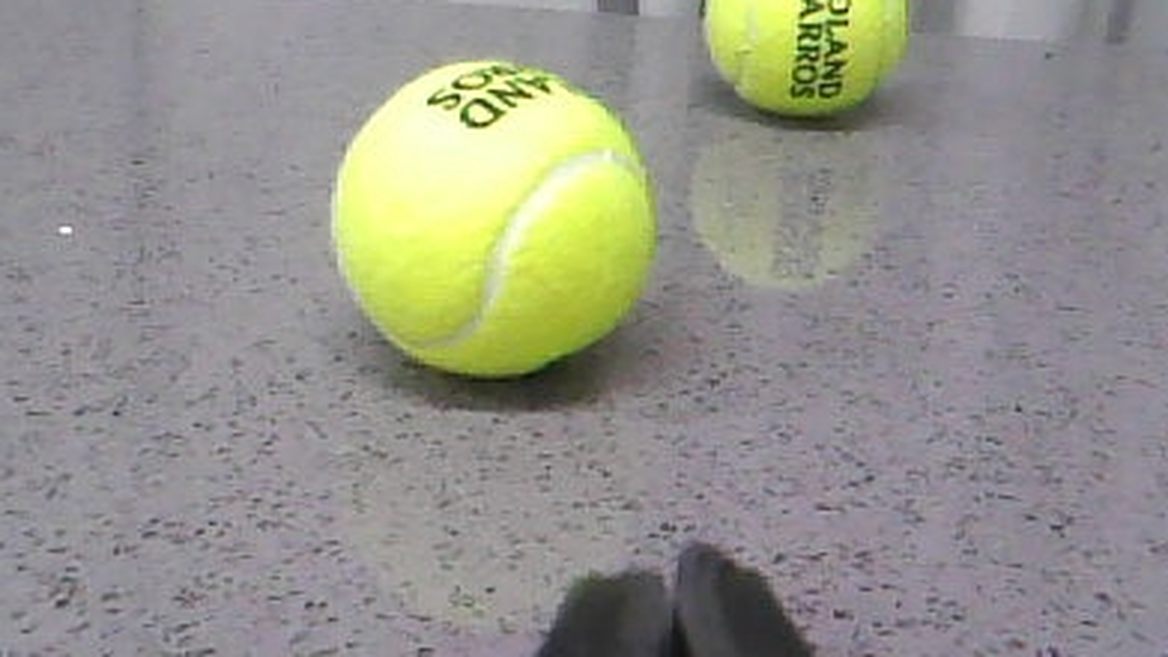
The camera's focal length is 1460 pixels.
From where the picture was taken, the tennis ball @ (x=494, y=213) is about twenty-nine centimetres away.
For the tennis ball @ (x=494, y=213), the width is seven centimetres.
